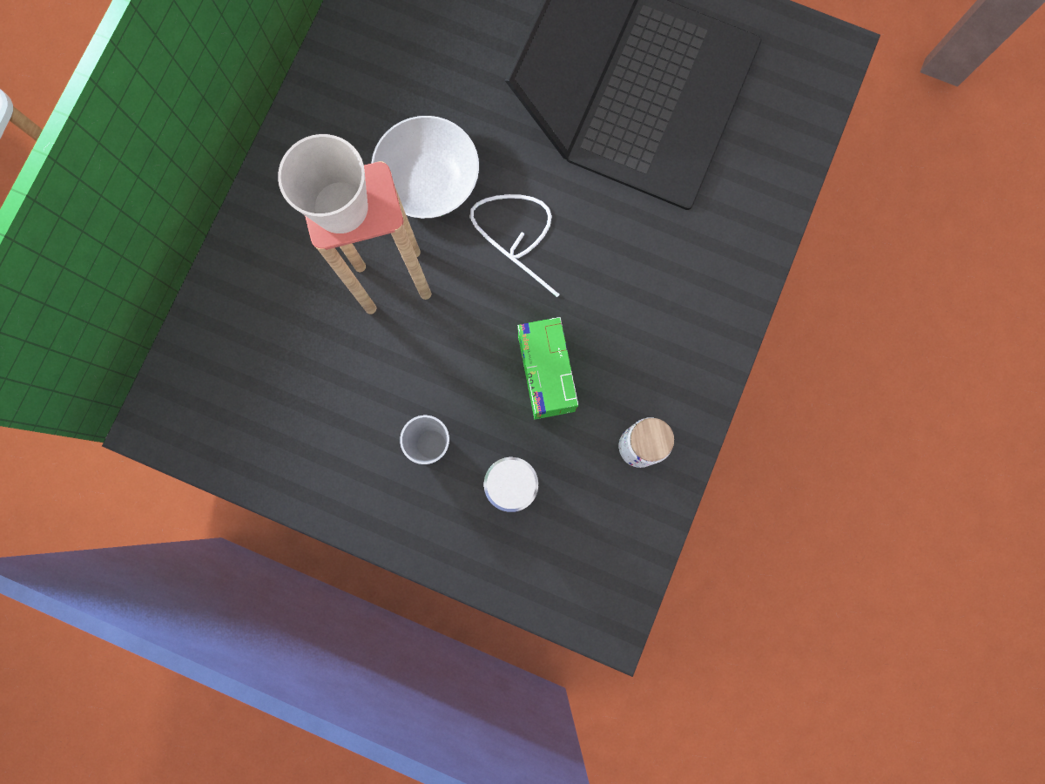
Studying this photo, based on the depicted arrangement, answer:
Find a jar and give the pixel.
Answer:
(646, 442)

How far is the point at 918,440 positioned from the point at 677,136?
43.41 inches

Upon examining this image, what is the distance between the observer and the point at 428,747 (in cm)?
106.7

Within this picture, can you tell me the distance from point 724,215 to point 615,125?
8.75 inches

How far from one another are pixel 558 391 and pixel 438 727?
514 millimetres

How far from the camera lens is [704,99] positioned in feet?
4.20

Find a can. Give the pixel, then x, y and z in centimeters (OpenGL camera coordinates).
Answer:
(510, 484), at (-1.6, -12.5, -109.5)

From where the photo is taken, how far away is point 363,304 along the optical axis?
1.18 metres

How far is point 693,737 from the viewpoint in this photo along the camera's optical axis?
184.5cm

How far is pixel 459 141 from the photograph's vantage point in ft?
4.10

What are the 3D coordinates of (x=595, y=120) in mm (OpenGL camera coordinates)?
(114, 426, -1274)

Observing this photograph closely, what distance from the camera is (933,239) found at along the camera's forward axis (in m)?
2.02

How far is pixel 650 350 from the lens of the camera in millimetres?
1234

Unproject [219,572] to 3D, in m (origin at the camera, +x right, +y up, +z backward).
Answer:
(-0.578, -0.345, -1.549)

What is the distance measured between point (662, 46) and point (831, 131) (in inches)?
11.80

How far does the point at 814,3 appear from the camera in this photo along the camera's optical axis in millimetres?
2108

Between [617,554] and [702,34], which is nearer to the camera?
[617,554]

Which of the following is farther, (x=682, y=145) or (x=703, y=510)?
(x=703, y=510)

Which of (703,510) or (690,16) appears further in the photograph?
(703,510)
